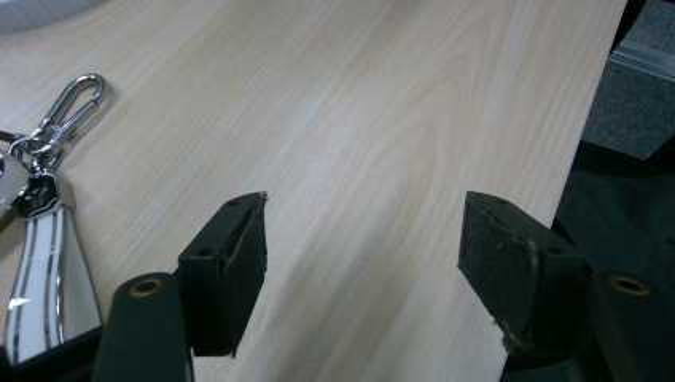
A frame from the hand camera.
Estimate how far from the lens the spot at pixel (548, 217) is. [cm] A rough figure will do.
14 centimeters
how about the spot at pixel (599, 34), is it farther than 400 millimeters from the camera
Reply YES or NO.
NO
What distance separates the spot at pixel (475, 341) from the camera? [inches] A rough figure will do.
5 inches
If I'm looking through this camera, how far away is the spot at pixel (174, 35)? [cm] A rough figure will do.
18 centimeters
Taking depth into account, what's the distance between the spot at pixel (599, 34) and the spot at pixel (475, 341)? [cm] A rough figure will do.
17 centimeters
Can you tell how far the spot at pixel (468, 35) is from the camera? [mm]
181 millimeters
